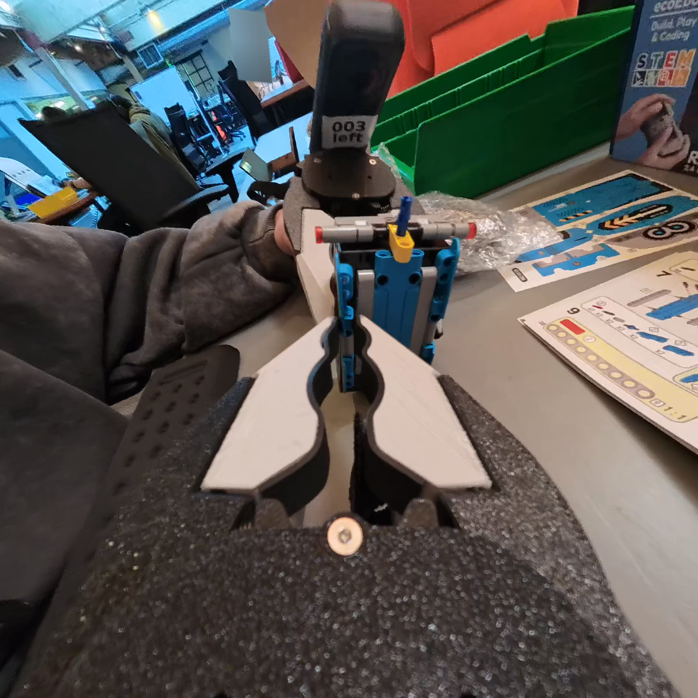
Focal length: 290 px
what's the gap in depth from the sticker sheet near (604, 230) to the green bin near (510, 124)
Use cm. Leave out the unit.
5.6
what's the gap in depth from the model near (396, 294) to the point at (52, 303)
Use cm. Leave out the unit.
13.5
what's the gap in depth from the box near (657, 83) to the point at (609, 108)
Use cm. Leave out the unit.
6.7
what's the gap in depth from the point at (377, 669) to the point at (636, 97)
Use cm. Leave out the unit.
23.8
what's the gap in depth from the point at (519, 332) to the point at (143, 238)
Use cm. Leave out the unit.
12.4
